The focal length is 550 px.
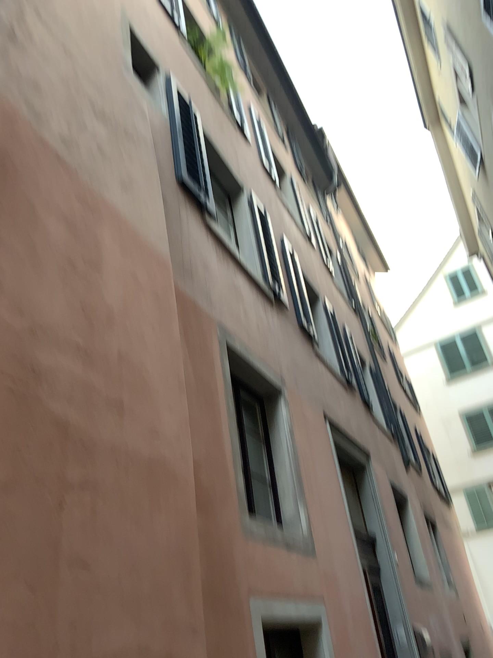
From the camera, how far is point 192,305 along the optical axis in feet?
12.0

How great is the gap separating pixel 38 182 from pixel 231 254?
8.71 ft

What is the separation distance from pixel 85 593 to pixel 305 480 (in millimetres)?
3123

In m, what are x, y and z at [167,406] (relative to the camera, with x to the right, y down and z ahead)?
(-0.38, 0.37, 2.62)

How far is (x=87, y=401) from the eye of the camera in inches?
82.1

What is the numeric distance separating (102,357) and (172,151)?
2.50 metres

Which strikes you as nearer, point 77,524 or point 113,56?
point 77,524

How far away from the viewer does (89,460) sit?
6.49ft

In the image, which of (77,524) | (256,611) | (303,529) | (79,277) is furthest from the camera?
(303,529)

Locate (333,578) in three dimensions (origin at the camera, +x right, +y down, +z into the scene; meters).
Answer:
(0.70, 2.03, 4.46)

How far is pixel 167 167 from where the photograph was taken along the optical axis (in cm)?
403

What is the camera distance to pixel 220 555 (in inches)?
114

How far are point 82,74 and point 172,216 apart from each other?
1.03 metres

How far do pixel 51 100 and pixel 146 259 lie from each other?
0.91m

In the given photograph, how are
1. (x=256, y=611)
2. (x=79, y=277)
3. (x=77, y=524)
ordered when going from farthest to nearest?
(x=256, y=611)
(x=79, y=277)
(x=77, y=524)

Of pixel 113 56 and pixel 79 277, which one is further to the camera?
pixel 113 56

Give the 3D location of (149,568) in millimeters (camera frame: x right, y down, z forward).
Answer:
(-371, 906, 2078)

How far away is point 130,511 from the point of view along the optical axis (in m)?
2.09

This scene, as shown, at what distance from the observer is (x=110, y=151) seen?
3143 mm

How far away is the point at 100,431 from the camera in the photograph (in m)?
2.09

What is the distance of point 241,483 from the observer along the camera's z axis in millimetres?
3707

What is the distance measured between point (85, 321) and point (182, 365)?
89 centimetres

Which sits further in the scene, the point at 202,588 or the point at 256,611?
the point at 256,611
